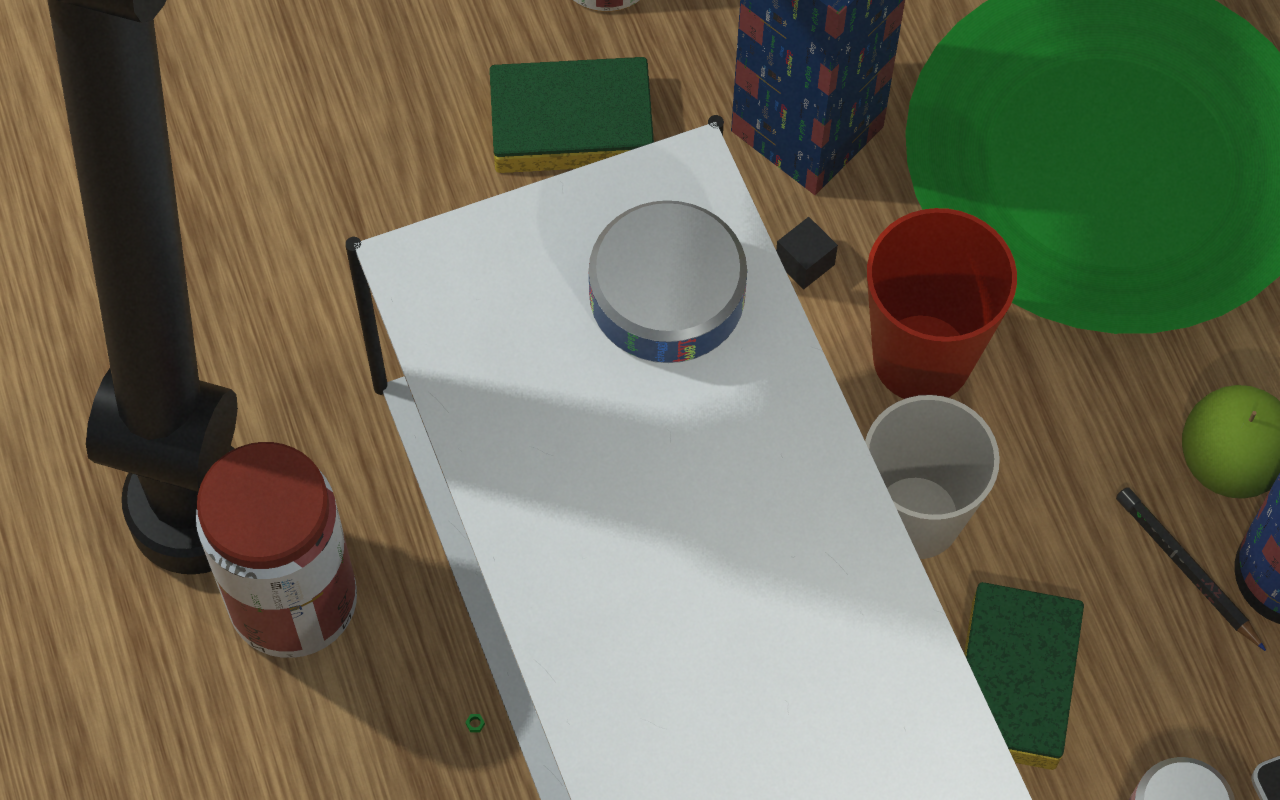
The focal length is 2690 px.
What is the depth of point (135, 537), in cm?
157.9
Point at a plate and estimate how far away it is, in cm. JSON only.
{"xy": [1109, 154], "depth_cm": 172.0}
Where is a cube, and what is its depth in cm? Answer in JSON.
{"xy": [806, 252], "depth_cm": 166.3}
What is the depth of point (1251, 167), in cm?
171.2
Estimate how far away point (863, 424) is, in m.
1.644
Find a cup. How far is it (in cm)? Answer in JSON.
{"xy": [934, 466], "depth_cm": 161.0}
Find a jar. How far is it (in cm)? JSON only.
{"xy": [276, 549], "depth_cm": 144.2}
